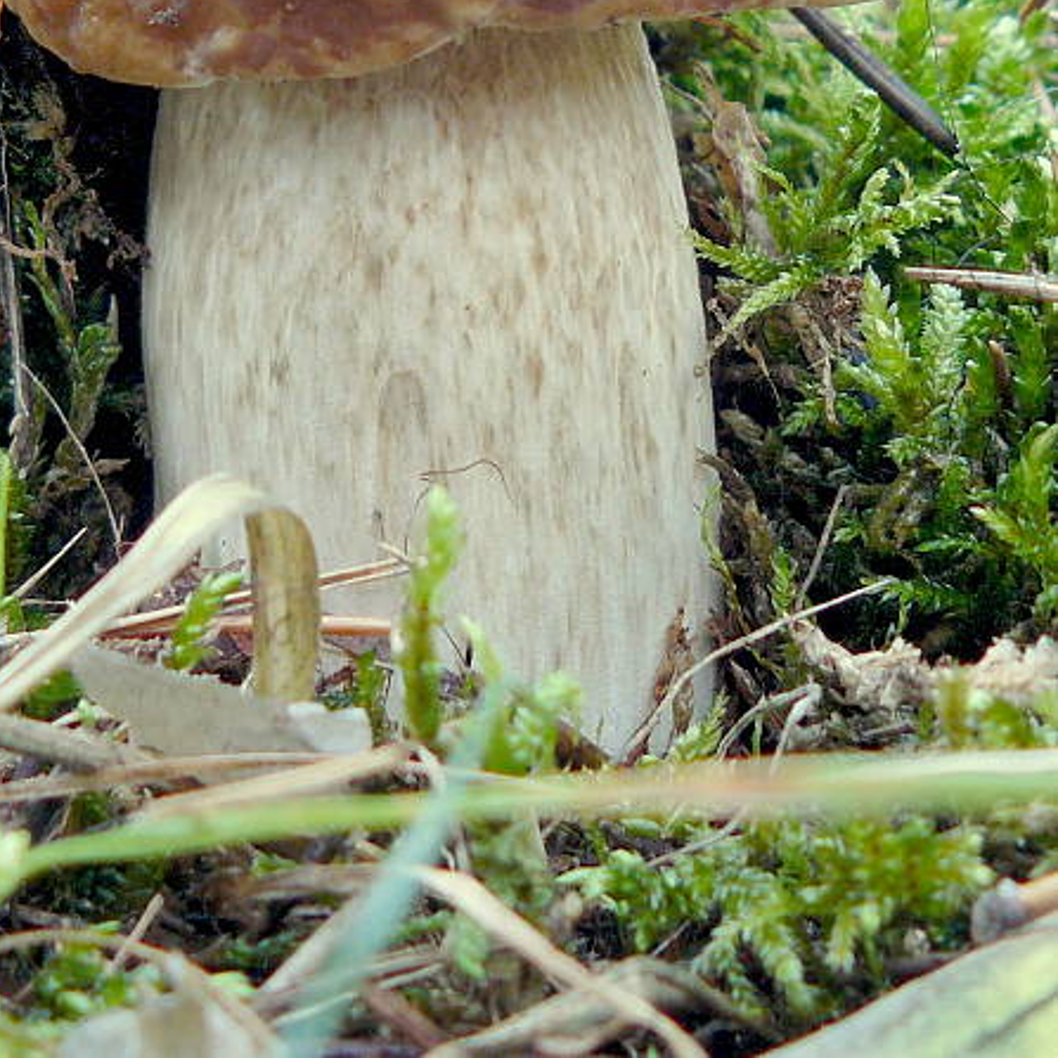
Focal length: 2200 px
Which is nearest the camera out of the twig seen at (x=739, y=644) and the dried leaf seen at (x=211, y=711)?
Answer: Should be the dried leaf.
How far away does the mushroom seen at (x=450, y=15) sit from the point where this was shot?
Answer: About 20.1 centimetres from the camera.
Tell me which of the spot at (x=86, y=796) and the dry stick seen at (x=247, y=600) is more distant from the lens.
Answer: The dry stick seen at (x=247, y=600) is the farther one.
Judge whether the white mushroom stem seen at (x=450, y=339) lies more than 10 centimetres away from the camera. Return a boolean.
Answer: True
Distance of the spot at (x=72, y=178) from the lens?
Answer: 24.8 centimetres.
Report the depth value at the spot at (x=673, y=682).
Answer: It's about 23.0 centimetres away.
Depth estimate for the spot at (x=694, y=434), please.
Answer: About 24.0 centimetres from the camera.
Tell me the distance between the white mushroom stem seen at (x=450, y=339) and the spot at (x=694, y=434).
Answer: 3.3 centimetres or so.
